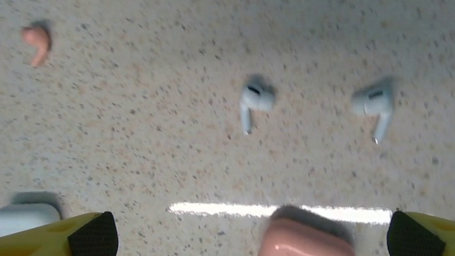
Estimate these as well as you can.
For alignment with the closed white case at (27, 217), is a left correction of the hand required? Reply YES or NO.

YES.

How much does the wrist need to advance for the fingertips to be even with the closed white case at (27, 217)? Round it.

The closed white case at (27, 217) is 5 inches ahead.

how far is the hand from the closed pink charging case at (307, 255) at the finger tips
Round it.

approx 4 inches

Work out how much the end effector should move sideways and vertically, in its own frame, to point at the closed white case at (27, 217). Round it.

Aligning the claw with the closed white case at (27, 217) in the end effector's frame takes 7 inches left and 4 inches down.

